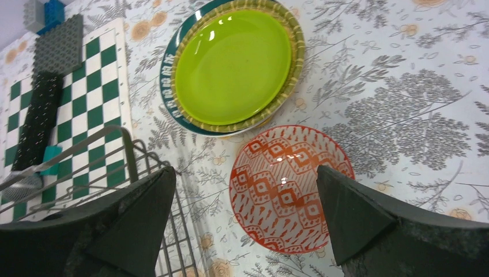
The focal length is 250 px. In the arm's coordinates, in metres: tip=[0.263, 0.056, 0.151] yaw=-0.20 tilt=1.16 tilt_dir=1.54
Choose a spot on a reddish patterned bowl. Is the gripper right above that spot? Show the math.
Reddish patterned bowl: at (275, 201)
Going straight down, the gripper lands at: (292, 188)
Gap right in the image ≈ -0.017 m
Gap up in the image ≈ -0.015 m
Image right, in the arm's axes = (cos(yaw), sin(yaw)) = (cos(-0.20), sin(-0.20)) = (0.980, -0.199)
Image up, in the arm's axes = (-sin(yaw), cos(yaw)) = (0.199, 0.980)
Move = gap right × image right + gap up × image up = -0.017 × (0.980, -0.199) + (-0.015) × (0.199, 0.980) = (-0.020, -0.011) m
New position = tip + move = (0.263, 0.056) + (-0.020, -0.011) = (0.243, 0.045) m
Length of the move = √((-0.020)² + (-0.011)²) = 0.023 m
Lined up (within 0.02 m)? 0.023 ≥ 0.02, so no
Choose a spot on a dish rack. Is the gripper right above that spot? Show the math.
Dish rack: at (177, 262)
Going straight down, the gripper lands at: (292, 188)
Gap right in the image ≈ -0.149 m
Gap up in the image ≈ -0.088 m
Image right, in the arm's axes = (cos(yaw), sin(yaw)) = (cos(-0.20), sin(-0.20)) = (0.980, -0.199)
Image up, in the arm's axes = (-sin(yaw), cos(yaw)) = (0.199, 0.980)
Move = gap right × image right + gap up × image up = -0.149 × (0.980, -0.199) + (-0.088) × (0.199, 0.980) = (-0.164, -0.057) m
New position = tip + move = (0.263, 0.056) + (-0.164, -0.057) = (0.099, -0.001) m
Length of the move = √((-0.164)² + (-0.057)²) = 0.174 m
Lined up (within 0.02 m)? 0.174 ≥ 0.02, so no
